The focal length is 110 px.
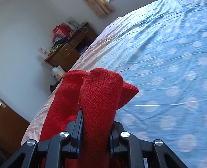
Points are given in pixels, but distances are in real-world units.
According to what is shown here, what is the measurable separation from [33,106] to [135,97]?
2.055m

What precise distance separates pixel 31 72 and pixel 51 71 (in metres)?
0.417

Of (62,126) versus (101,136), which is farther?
(62,126)

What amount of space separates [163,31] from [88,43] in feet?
6.614

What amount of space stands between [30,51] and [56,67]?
0.637 m

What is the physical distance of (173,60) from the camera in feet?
0.779

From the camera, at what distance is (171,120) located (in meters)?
0.155

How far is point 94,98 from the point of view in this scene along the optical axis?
0.104 metres

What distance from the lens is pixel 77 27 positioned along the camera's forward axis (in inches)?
84.05

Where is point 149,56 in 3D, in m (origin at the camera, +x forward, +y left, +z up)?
(0.316, -0.143, 0.084)

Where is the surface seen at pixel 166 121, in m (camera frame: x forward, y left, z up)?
(0.160, -0.109, -0.064)

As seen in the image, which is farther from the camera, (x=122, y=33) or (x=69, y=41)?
(x=69, y=41)

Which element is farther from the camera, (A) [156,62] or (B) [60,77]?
(B) [60,77]

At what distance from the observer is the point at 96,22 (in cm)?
212.1

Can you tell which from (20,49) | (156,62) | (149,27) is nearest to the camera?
(156,62)

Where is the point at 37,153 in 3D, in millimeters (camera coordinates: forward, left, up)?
(57, 45, -50)

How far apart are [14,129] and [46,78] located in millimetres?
1179

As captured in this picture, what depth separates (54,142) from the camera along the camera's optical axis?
0.065 metres

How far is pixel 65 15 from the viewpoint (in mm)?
2200

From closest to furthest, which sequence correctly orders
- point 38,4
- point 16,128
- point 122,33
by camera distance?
point 122,33
point 16,128
point 38,4

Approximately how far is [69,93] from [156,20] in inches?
22.22

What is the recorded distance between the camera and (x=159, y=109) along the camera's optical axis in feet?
0.612

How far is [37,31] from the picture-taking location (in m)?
1.873
